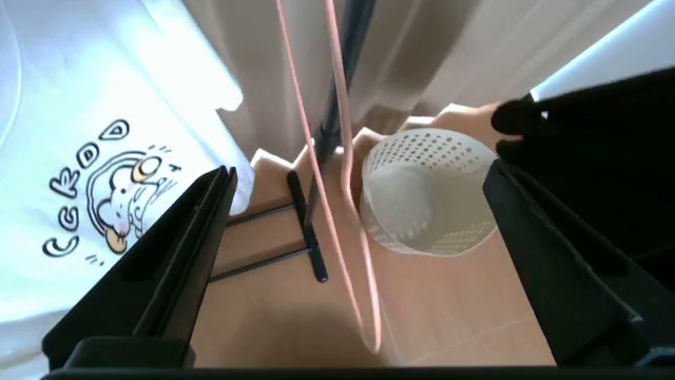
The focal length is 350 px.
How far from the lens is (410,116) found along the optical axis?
4.131 feet

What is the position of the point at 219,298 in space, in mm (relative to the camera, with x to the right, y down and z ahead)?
(-380, 355, 1134)

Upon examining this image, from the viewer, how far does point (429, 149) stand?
3.842 feet

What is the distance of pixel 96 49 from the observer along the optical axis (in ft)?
1.037

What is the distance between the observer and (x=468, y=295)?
1250mm

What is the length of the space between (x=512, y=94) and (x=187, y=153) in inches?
51.02

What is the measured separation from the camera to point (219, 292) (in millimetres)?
1138

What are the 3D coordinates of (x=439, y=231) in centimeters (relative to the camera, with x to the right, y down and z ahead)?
(37.3, 14.9, 124.3)

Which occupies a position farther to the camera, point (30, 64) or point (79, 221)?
point (79, 221)

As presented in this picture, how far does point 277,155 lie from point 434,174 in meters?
0.585

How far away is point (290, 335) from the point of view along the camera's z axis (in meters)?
1.134

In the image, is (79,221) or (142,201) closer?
(79,221)

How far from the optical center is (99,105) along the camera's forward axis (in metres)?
0.354

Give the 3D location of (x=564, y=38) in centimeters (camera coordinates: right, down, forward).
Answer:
(67.1, -44.4, 100.3)

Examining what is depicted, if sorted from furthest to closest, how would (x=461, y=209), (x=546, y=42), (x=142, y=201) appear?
(x=461, y=209), (x=546, y=42), (x=142, y=201)

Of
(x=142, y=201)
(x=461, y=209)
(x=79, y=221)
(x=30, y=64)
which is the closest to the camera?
(x=30, y=64)

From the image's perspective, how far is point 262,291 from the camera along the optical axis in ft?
3.795

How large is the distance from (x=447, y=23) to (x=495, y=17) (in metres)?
0.125

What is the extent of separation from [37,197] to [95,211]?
0.094 m

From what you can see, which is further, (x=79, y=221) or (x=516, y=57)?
(x=516, y=57)

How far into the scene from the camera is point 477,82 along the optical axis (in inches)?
45.18

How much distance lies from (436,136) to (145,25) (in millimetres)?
904

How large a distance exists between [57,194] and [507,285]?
4.455ft
